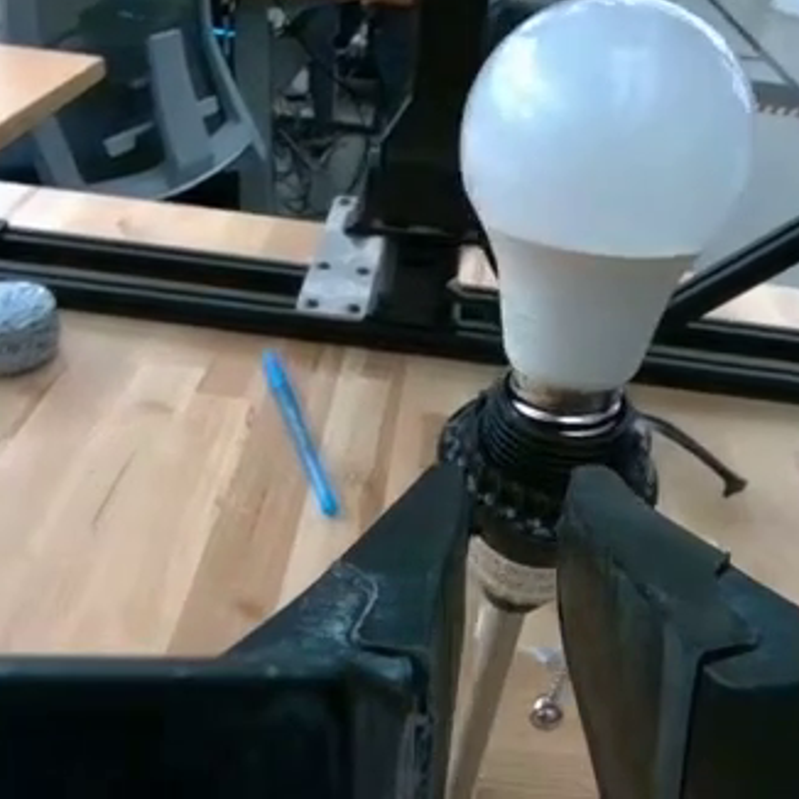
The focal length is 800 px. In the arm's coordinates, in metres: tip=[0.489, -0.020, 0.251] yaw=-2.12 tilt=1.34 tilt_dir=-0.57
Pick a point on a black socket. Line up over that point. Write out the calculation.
Black socket: pixel (550, 447)
Where the gripper would land: below the image
Gap right in the image: about 0.016 m
Gap up in the image: about 0.053 m
Image right, in the arm's axes = (cos(yaw), sin(yaw)) = (cos(-2.12), sin(-2.12)) = (-0.522, -0.853)
Image up, in the arm's axes = (-sin(yaw), cos(yaw)) = (0.853, -0.522)
Move = gap right * image right + gap up * image up = 0.016 * (-0.522, -0.853) + 0.053 * (0.853, -0.522) = (0.037, -0.041) m
New position = tip + move = (0.489, -0.020) + (0.037, -0.041) = (0.526, -0.061) m
Distance to move = sqrt(0.037^2 + (-0.041)^2) = 0.055 m
Lined up before moving (within 0.02 m)? 0.055 >= 0.02, so no
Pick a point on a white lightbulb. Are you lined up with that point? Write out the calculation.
White lightbulb: pixel (606, 150)
Where the gripper would land: below the image
Gap right in the image: about 0.016 m
Gap up in the image: about 0.057 m
Image right, in the arm's axes = (cos(yaw), sin(yaw)) = (cos(-2.12), sin(-2.12)) = (-0.522, -0.853)
Image up, in the arm's axes = (-sin(yaw), cos(yaw)) = (0.853, -0.522)
Move = gap right * image right + gap up * image up = 0.016 * (-0.522, -0.853) + 0.057 * (0.853, -0.522) = (0.040, -0.043) m
New position = tip + move = (0.489, -0.020) + (0.040, -0.043) = (0.529, -0.063) m
Distance to move = sqrt(0.040^2 + (-0.043)^2) = 0.059 m
Lined up (within 0.02 m)? 0.059 >= 0.02, so no
